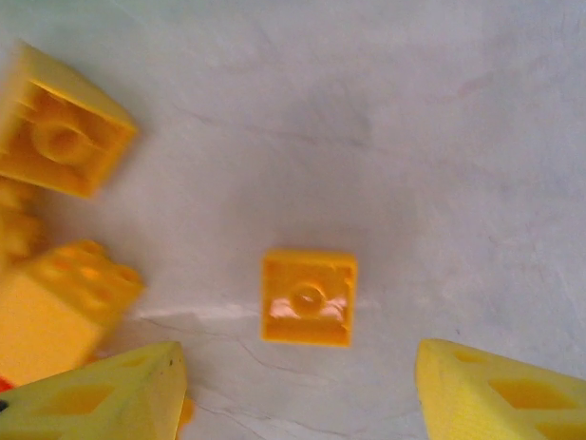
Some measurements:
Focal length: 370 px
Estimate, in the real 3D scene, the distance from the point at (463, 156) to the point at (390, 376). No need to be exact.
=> approx 9 centimetres
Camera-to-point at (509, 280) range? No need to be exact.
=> I'd estimate 13 centimetres.
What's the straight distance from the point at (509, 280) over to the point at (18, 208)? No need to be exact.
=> Approximately 17 centimetres.
